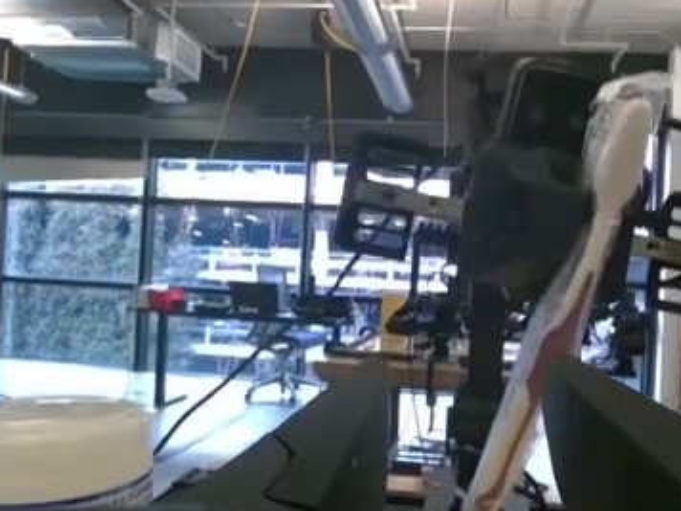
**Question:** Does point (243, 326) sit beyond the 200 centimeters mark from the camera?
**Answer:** yep

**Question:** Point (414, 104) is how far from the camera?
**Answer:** approx. 477 centimeters

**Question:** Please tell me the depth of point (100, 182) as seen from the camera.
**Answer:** approx. 523 centimeters

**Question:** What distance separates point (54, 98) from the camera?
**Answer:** approx. 535 centimeters

